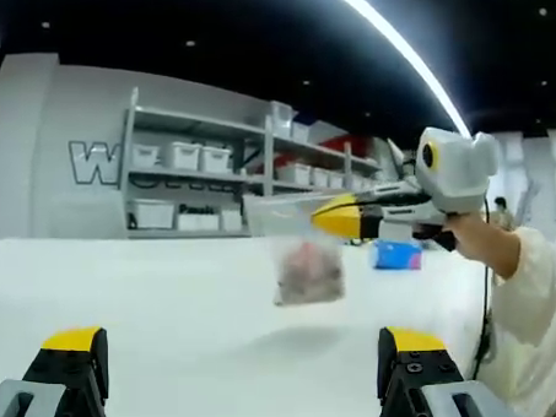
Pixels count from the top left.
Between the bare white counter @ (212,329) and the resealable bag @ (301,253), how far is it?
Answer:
Around 127 millimetres, point to point.
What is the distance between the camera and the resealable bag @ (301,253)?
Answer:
I'd say 265 millimetres.
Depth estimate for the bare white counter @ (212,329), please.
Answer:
The camera is 256 millimetres from the bare white counter @ (212,329).
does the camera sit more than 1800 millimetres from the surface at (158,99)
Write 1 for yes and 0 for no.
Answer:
1
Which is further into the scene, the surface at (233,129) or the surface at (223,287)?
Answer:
The surface at (233,129).
